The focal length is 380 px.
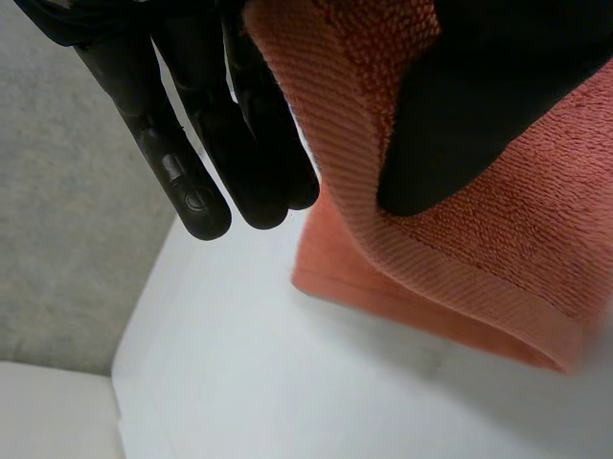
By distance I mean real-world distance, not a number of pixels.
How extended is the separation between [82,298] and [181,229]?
0.645 feet

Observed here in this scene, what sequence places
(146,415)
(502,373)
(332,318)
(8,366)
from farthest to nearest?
(8,366), (146,415), (332,318), (502,373)

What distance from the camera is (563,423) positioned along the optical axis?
15.3cm

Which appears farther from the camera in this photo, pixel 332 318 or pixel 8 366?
pixel 8 366

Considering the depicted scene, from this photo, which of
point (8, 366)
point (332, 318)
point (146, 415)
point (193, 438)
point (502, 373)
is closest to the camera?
point (502, 373)

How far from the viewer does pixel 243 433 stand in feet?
0.975

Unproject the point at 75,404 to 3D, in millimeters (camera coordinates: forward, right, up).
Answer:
(516, -321, -238)

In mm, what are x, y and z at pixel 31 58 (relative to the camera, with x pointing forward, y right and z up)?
(533, -395, 249)

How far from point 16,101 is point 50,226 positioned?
0.599ft

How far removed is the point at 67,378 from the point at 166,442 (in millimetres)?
296

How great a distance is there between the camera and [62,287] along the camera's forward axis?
0.592 metres

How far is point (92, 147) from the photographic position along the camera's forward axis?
1.933 ft

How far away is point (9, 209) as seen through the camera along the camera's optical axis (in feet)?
1.777

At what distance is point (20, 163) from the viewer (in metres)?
0.542

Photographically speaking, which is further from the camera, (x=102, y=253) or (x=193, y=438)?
(x=102, y=253)

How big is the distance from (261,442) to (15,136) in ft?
1.799

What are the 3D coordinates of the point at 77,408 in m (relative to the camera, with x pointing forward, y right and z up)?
(0.504, -0.312, -0.239)

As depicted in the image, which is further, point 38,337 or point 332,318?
point 38,337

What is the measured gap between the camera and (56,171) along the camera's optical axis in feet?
1.859

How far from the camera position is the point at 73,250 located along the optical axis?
59.3 centimetres

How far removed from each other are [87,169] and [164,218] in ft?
0.463

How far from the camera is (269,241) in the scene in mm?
380

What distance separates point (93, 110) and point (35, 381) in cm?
41.2
